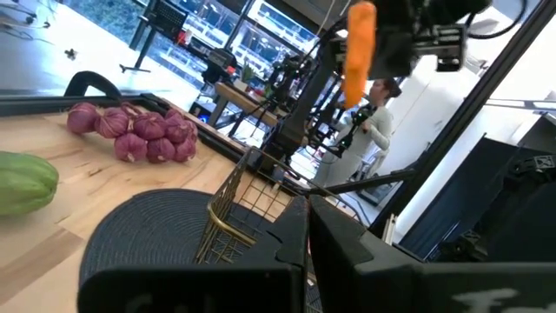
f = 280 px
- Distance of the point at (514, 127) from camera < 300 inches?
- yes
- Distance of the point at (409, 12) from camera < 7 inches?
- no
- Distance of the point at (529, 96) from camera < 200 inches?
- yes
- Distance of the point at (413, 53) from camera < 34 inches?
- yes
